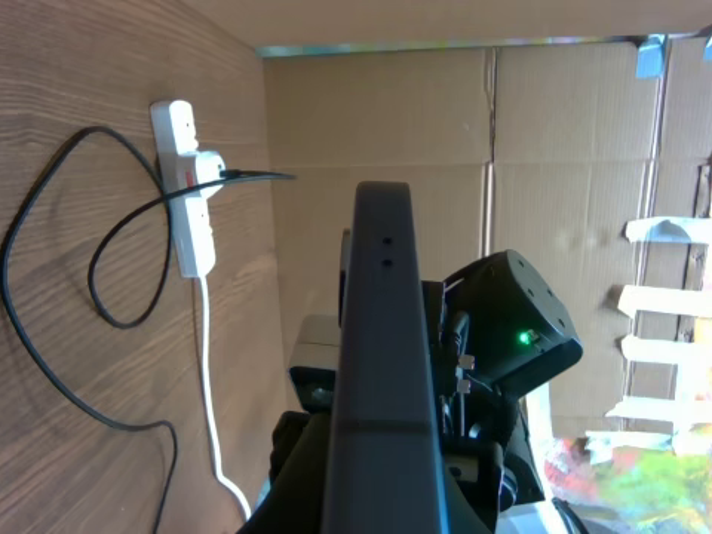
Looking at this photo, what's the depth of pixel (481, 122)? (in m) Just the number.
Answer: 0.919
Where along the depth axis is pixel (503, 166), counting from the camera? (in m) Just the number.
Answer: 0.935
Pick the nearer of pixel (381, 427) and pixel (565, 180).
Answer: pixel (381, 427)
